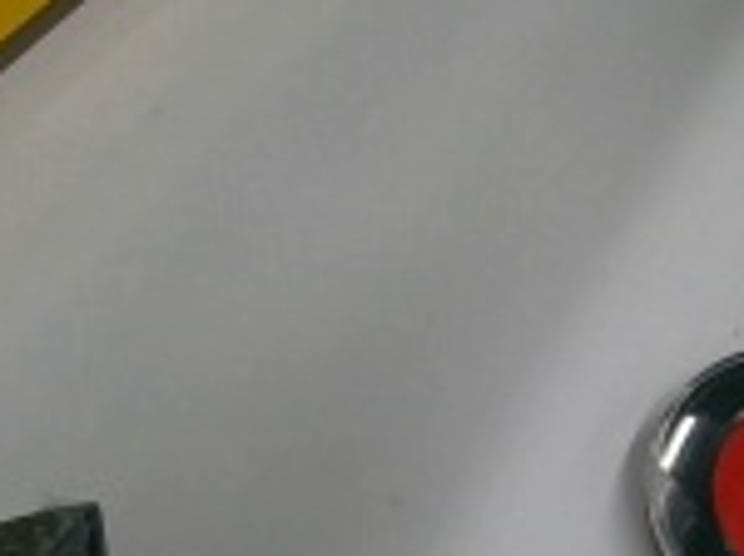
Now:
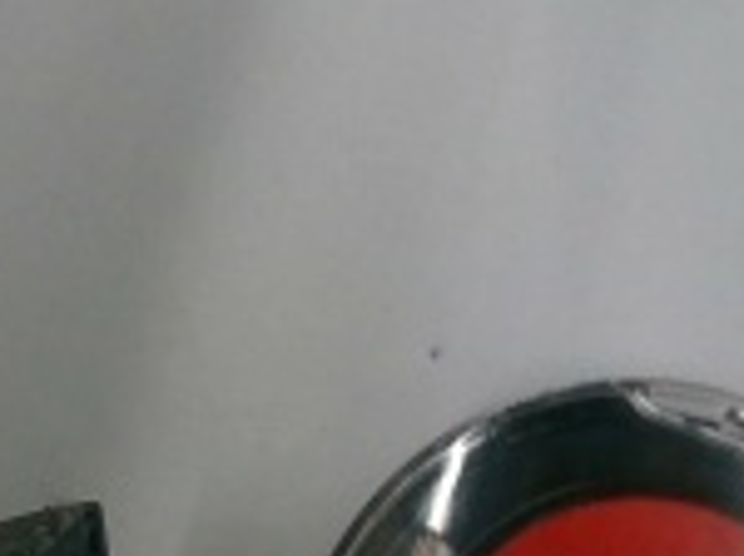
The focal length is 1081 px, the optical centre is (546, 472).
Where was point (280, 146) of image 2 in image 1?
[666, 219]
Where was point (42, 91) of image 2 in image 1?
[545, 166]
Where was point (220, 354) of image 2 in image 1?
[620, 304]
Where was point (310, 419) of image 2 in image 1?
[662, 344]
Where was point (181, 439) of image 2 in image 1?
[593, 336]
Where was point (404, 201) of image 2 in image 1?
[728, 259]
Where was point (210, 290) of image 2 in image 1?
[619, 274]
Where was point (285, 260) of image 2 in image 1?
[661, 270]
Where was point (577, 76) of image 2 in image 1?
out of view
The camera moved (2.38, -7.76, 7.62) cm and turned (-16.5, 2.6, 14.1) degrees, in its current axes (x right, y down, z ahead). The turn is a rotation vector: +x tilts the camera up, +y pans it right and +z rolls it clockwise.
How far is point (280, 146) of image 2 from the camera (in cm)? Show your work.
In image 1: (666, 219)
Lens distortion: small
With the camera's turn undone = (666, 219) rotated by (16.5, -2.6, -14.1) degrees = (514, -159)
Disparity in y = -159 - 146 = -305 px
Pixels from centre = -159 - 472 = -631 px
Depth = (focal length · move down - pixels from centre · move ahead) / disparity = (1081 · (-7.76) - (-631) · 7.62) / (-305) = (-8388.56 - (-4808.22)) / (-305) = -3580.34 / (-305) = 11.7 cm
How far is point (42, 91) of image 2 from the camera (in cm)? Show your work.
In image 1: (545, 166)
Lens distortion: small
With the camera's turn undone = (545, 166) rotated by (16.5, -2.6, -14.1) degrees = (366, -192)
Disparity in x = 366 - 42 = 324 px
Pixels from centre = 366 - 546 = -180 px
Depth = (focal length · move right - pixels from centre · move ahead) / disparity = (1081 · 2.38 - (-180) · 7.62) / 324 = (2572.78 - (-1371.6)) / 324 = 3944.38 / 324 = 12.2 cm
